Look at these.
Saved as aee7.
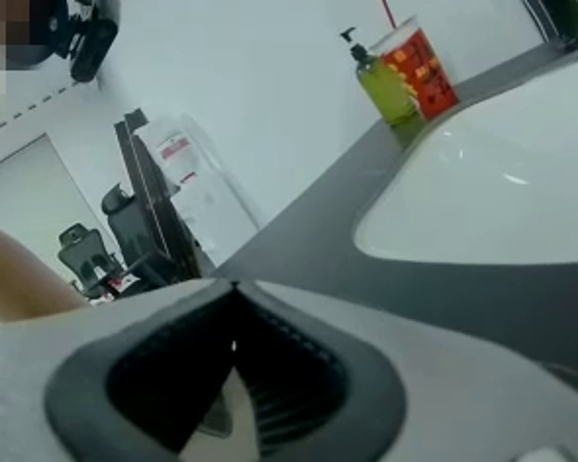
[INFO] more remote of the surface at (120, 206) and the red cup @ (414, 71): The surface at (120, 206).
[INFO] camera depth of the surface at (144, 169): 245 centimetres.
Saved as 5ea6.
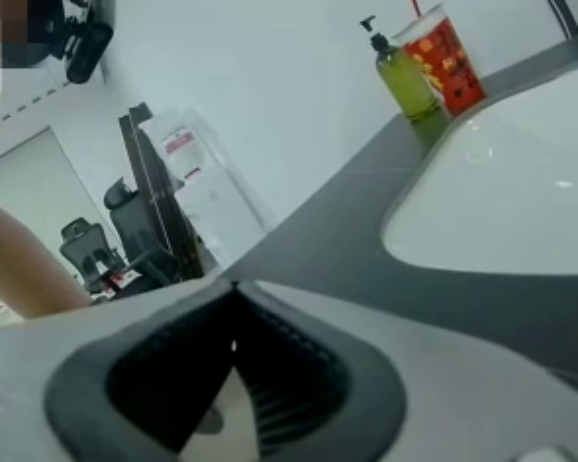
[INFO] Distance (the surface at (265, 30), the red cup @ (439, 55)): 60 centimetres.
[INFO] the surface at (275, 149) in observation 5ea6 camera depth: 119 centimetres.
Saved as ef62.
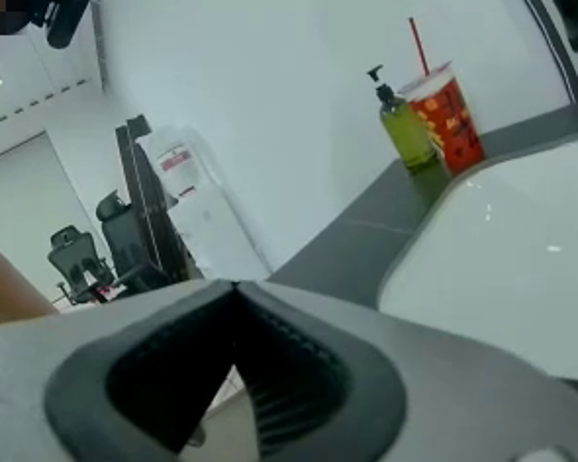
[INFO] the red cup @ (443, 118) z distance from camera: 38 centimetres.
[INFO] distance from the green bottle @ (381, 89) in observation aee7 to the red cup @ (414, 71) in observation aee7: 9 centimetres.
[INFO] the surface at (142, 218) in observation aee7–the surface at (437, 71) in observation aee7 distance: 201 centimetres.
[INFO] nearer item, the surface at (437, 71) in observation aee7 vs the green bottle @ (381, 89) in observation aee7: The surface at (437, 71) in observation aee7.
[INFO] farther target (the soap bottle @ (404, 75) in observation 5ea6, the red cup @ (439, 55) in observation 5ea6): The soap bottle.
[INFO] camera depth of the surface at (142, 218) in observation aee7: 194 centimetres.
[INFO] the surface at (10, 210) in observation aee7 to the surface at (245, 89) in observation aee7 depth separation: 194 centimetres.
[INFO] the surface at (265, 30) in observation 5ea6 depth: 73 centimetres.
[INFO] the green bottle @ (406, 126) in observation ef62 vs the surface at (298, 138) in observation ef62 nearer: The green bottle @ (406, 126) in observation ef62.
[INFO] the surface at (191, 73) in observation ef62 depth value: 120 centimetres.
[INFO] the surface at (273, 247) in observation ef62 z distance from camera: 173 centimetres.
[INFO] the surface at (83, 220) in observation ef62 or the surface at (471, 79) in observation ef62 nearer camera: The surface at (471, 79) in observation ef62.
